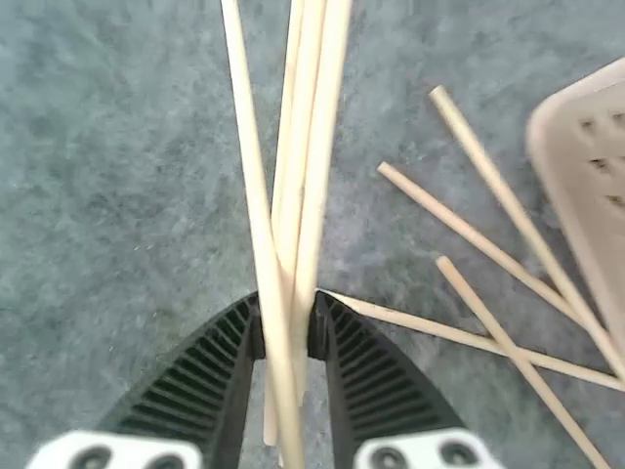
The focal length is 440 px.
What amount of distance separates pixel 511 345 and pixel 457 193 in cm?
7.7

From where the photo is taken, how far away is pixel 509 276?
208mm

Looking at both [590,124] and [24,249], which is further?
[24,249]

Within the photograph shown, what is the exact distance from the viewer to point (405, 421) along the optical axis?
0.086 metres

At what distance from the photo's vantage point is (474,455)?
7.5cm

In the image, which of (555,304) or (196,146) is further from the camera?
(555,304)

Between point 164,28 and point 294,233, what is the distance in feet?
0.365

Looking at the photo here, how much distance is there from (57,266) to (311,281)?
0.400 ft

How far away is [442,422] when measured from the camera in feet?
0.280

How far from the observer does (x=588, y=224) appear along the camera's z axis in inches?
7.56

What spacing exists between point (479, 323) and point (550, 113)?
99mm

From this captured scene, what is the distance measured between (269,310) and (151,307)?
96 millimetres

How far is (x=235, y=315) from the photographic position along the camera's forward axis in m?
0.117

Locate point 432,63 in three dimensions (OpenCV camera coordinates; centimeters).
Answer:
(4.8, -7.5, 19.2)

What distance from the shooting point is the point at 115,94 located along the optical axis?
180 millimetres

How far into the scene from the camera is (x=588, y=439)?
222 millimetres

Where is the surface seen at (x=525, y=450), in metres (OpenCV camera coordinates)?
(0.101, 0.107, 0.219)

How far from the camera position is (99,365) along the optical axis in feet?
0.634

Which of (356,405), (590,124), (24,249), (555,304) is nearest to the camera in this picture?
(356,405)

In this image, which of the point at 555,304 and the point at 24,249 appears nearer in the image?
the point at 24,249

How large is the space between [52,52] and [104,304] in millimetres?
105

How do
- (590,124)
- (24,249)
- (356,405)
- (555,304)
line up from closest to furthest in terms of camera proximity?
(356,405)
(590,124)
(24,249)
(555,304)

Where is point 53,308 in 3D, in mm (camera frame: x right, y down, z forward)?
(-115, 31, 189)
